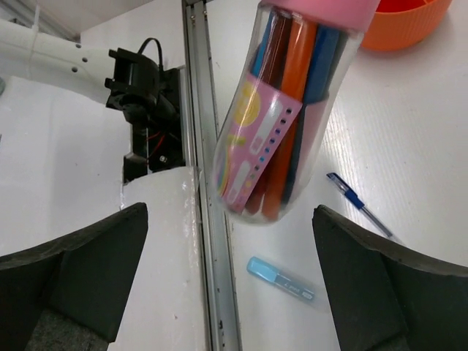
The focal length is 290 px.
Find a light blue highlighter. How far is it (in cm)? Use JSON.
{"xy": [259, 268], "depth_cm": 40.0}
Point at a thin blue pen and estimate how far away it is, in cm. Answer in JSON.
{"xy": [345, 189], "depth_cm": 40.0}
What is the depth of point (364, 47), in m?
0.424
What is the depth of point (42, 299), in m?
0.071
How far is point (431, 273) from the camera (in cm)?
6.3
